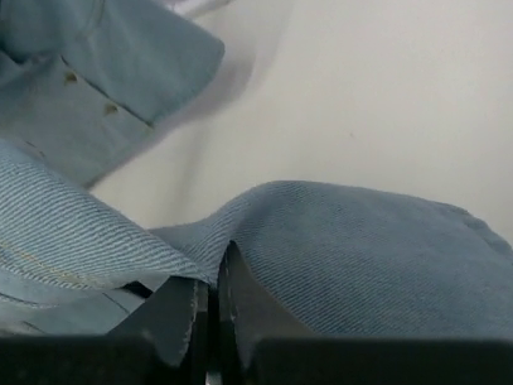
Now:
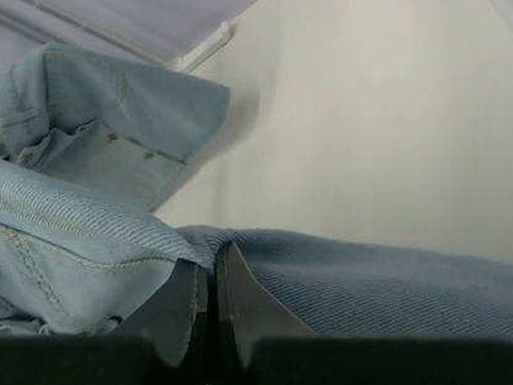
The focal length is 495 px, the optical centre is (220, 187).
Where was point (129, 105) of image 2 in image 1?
[100, 43]
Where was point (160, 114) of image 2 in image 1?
[136, 63]
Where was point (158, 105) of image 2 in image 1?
[136, 51]
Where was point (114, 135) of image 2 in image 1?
[73, 76]
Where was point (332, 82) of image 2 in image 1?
[351, 75]
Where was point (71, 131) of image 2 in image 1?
[20, 60]
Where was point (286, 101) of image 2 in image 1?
[290, 84]
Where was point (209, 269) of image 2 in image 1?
on the gripper
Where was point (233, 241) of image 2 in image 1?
on the gripper
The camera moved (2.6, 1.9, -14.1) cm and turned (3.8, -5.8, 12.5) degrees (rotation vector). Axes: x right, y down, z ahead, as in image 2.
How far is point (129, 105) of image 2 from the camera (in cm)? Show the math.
Match in image 1: (100, 43)
Lens distortion: small
With the camera's turn undone = (100, 43) rotated by (-3.8, 5.8, -12.5) degrees = (129, 103)
Shift in y = 103 - 105 = -2 px, too small to triangulate
Depth by eye ~ 80.7 cm
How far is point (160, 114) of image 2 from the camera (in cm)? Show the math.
Match in image 1: (136, 63)
Lens distortion: small
With the camera's turn undone = (136, 63) rotated by (-3.8, 5.8, -12.5) degrees = (167, 114)
Shift in x = 167 - 160 = 7 px, too small to triangulate
Depth by eye ~ 83.7 cm
